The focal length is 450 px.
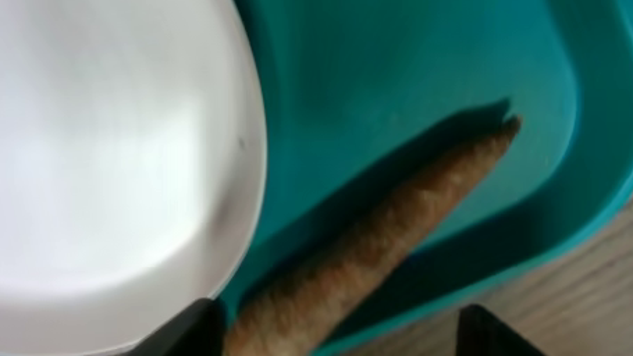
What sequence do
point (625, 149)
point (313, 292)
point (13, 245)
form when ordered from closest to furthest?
1. point (625, 149)
2. point (313, 292)
3. point (13, 245)

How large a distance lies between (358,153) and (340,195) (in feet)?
0.055

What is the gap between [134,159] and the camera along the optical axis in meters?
0.147

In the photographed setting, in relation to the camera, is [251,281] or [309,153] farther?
[251,281]

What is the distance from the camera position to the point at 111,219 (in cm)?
16.1

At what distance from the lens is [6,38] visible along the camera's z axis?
0.130 metres

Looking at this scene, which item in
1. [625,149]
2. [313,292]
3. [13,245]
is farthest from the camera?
[13,245]

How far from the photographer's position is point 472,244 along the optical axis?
151 mm

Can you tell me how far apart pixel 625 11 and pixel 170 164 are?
0.436ft

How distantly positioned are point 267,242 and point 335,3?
8.5 cm

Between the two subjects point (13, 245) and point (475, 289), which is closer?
point (475, 289)

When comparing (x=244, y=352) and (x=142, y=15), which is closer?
(x=142, y=15)

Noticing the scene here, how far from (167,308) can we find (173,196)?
1.75 inches

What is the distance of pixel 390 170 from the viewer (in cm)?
14.4

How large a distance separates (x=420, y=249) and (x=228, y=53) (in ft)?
0.300

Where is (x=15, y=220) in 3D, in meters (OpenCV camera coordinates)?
(-0.105, 0.015, 0.164)

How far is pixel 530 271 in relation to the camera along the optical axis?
0.538 feet

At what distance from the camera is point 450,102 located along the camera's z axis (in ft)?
0.430

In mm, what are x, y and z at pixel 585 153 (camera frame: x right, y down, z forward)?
(80, -7, 130)

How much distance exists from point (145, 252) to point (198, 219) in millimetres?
27

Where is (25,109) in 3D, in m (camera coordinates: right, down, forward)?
(-0.089, -0.021, 0.141)

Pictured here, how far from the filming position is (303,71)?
13.1 cm

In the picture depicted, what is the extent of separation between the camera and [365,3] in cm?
12.0
